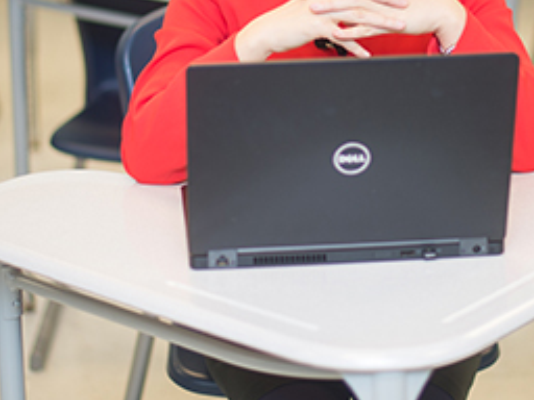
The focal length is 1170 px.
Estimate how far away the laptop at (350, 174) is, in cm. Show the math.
Edges: (187, 168), (512, 154)
True size ≈ 30.4 cm
Size in the image = √((512 - 187)² + (168 - 154)²) = 325 px
Depth = focal length × true size / size in the image = 1170 × 30.4 / 325 = 109.4 cm
